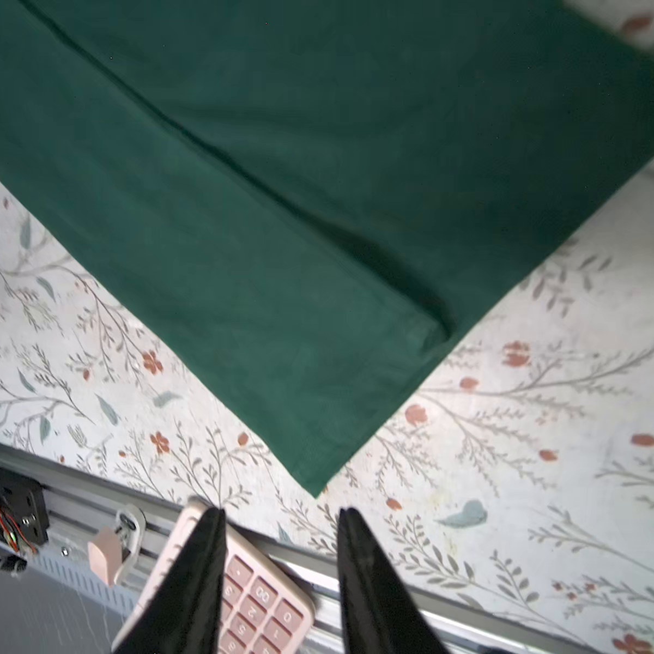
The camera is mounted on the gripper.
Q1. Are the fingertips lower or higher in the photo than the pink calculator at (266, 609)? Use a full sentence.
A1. The fingertips are higher in the photo.

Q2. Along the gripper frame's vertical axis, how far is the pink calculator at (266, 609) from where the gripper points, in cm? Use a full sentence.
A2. The up/down move of the end effector in its own frame that lines it up with the pink calculator at (266, 609) is 20.4 centimetres down.

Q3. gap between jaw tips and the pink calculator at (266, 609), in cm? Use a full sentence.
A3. The pink calculator at (266, 609) is located 22.1 centimetres from the end effector's fingertips.

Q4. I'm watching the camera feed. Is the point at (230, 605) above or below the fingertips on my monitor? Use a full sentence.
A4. In the photo, the point at (230, 605) is below the fingertips.

